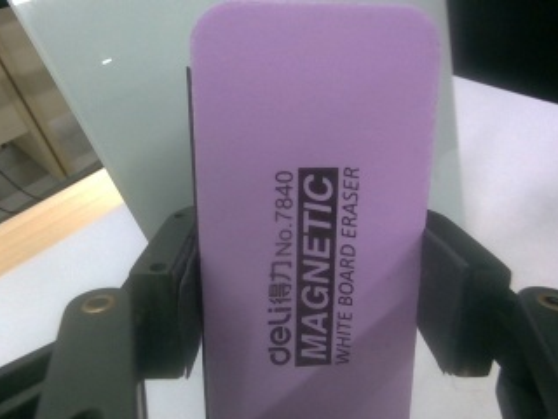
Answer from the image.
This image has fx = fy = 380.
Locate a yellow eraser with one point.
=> I don't see any yellow eraser in this image.
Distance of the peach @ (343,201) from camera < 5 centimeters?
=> I can't answer that: there isn't a peach in the photo.
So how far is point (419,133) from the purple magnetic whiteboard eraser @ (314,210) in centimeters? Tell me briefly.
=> Point (419,133) and the purple magnetic whiteboard eraser @ (314,210) are 2.7 centimeters apart.
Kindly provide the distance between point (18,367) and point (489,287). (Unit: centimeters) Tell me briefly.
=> The distance from point (18,367) to point (489,287) is 8.5 centimeters.
